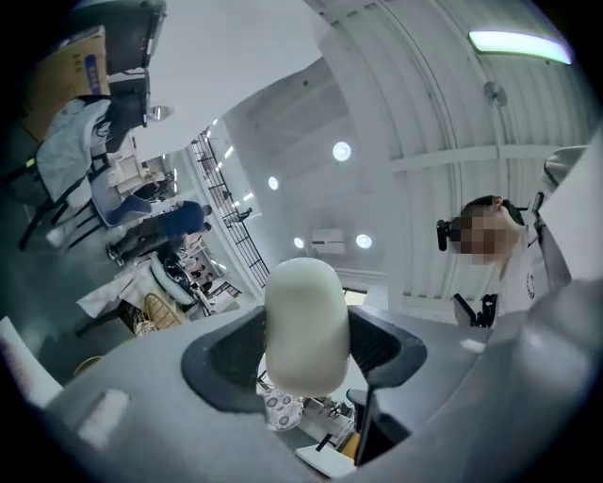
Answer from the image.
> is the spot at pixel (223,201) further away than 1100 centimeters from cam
No
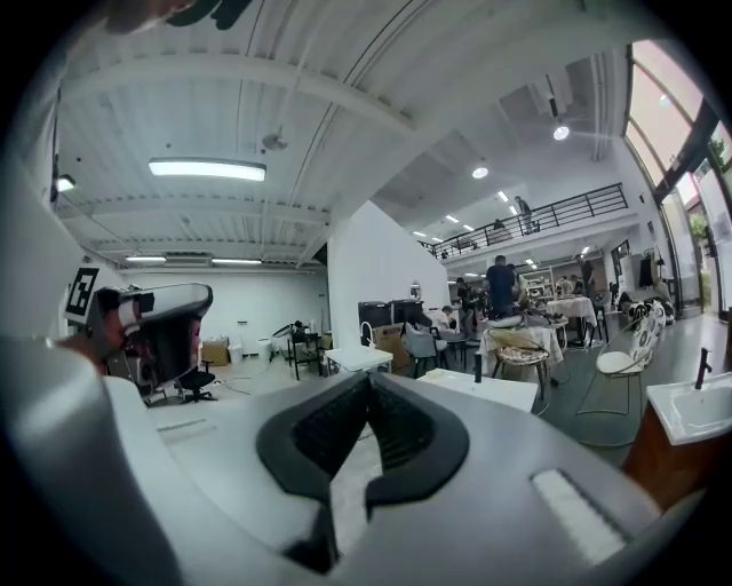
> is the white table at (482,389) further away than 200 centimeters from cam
No
